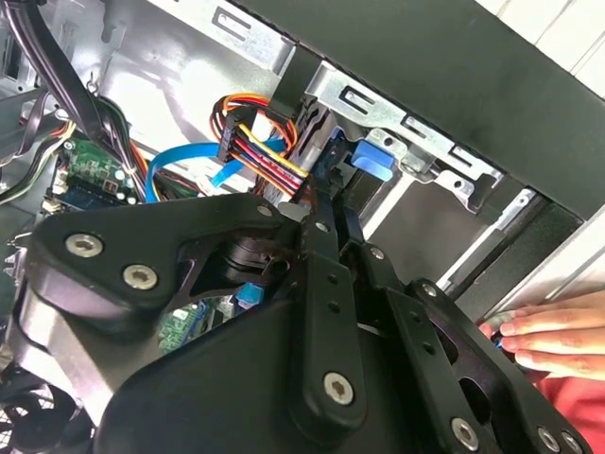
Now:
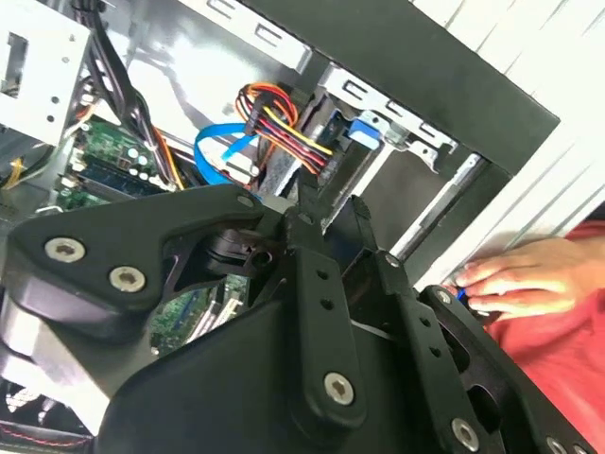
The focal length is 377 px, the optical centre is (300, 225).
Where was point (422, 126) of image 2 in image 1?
[453, 150]
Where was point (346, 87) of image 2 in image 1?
[345, 96]
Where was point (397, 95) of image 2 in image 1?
[416, 107]
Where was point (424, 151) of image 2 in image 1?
[457, 184]
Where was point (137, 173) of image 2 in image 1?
[125, 197]
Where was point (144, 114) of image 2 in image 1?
[120, 132]
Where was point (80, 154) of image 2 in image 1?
[64, 175]
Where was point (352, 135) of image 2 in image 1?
[356, 162]
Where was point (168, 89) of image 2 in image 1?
[161, 104]
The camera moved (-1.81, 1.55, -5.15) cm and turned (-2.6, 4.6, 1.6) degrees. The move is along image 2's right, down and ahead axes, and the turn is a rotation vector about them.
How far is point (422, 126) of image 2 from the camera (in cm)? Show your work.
Same point in image 1: (453, 150)
Lens distortion: small
Without the rotation = (453, 150) rotated by (2.6, -4.6, -1.6) degrees = (418, 131)
Parallax in y = 131 - 126 = 5 px, too small to triangulate
Depth by eye ~ 19.2 cm
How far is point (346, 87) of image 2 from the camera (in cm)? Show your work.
Same point in image 1: (345, 96)
Lens distortion: small
Without the rotation = (345, 96) rotated by (2.6, -4.6, -1.6) degrees = (311, 77)
Parallax in x = 311 - 346 = -35 px
Pixels from centre = 311 - 300 = 11 px
Depth = (focal length * move right - pixels from centre * move ahead) / parallax = (377 * (-1.81) - 11 * (-5.15)) / (-35) = (-682.37 - (-56.65)) / (-35) = -625.72 / (-35) = 17.9 cm
